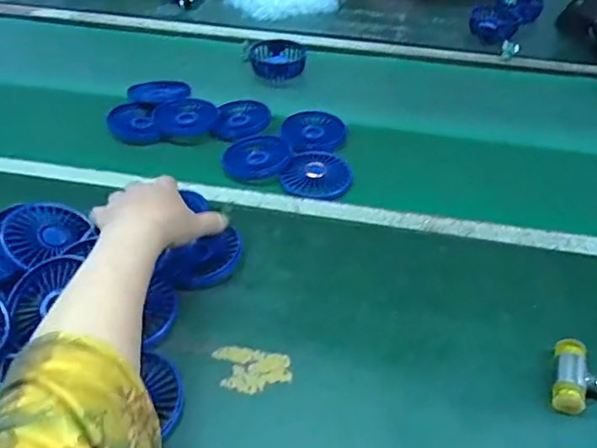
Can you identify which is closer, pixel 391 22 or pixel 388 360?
pixel 388 360

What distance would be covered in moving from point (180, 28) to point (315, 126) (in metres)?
0.380

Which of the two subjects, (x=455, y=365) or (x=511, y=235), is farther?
(x=511, y=235)

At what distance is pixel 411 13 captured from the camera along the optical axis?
3.255 feet

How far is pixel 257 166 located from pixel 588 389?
42.0 cm

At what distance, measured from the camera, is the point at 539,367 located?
1.494ft

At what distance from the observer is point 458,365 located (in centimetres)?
46.3

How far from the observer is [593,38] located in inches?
34.69

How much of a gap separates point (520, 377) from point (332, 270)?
19.5cm

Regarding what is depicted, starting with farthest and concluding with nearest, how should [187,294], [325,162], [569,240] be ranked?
1. [325,162]
2. [569,240]
3. [187,294]

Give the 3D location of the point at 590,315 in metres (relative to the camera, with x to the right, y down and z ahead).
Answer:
(0.280, 0.088, 0.500)

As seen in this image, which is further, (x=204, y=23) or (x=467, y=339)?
(x=204, y=23)

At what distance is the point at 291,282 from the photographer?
520mm

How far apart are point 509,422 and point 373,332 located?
0.437 feet

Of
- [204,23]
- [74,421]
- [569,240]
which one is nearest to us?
[74,421]

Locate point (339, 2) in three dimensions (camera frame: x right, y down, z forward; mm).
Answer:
(79, -425, 1022)

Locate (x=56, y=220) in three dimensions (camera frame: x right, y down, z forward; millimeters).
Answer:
(-236, -4, 536)

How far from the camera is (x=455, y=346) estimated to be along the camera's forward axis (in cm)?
47.8

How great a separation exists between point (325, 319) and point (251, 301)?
0.072m

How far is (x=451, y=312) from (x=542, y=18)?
0.720 metres

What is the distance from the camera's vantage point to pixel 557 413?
0.421 m

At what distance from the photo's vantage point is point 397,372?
1.491 feet

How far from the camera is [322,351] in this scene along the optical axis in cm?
46.9
